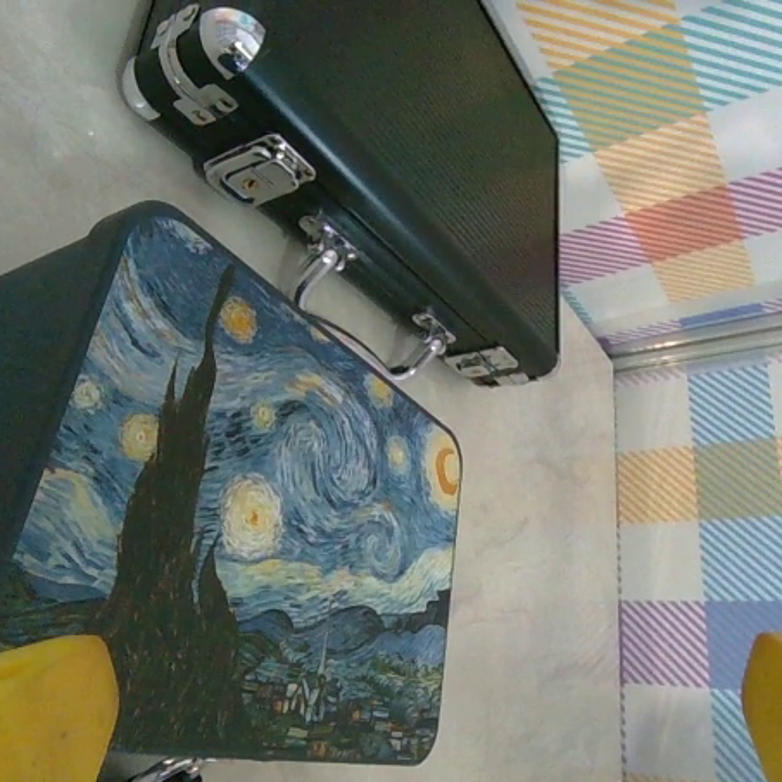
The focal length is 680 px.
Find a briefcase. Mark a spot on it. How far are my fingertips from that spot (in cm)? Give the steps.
Where the fingertips would meet: pixel (427, 672), depth ~ 9.3 cm
Briefcase: pixel (152, 461), depth ~ 16.0 cm
Ahead = object depth - fingertip depth = 16.0 - 9.3 = 6.7 cm
Right of the fingertips ~ -6.4 cm
Down from the fingertips ~ -2.4 cm
Straight-line distance = sqrt(ahead**2 + right**2 + down**2) = sqrt(6.7**2 + (-6.4)**2 + (-2.4)**2) = 9.6 cm
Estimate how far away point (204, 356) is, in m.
0.177
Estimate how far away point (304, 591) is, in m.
0.198
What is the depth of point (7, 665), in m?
0.080
